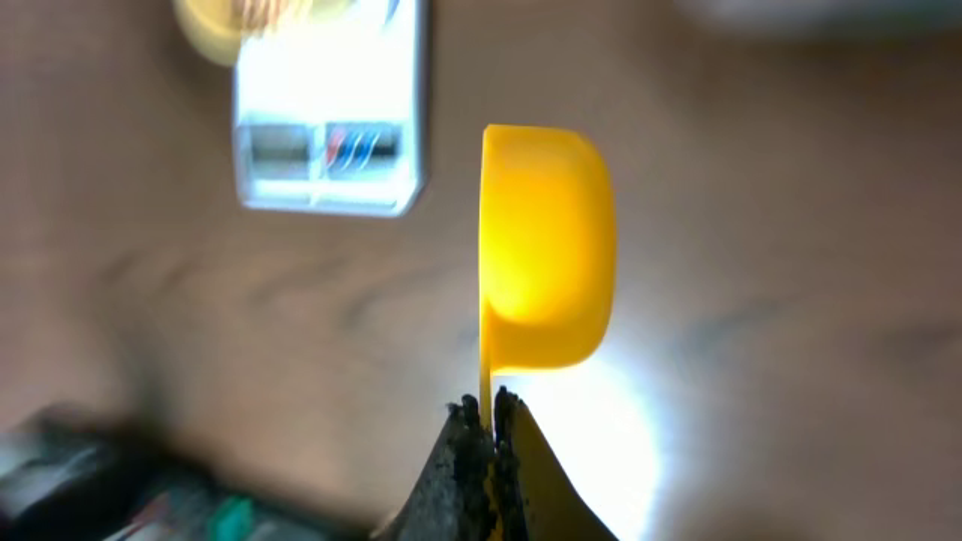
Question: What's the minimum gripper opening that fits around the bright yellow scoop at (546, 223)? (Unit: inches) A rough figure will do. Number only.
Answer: 1

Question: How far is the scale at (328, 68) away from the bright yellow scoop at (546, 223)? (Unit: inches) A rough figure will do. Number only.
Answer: 11

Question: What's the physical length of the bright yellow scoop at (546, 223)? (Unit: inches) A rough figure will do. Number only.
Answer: 2

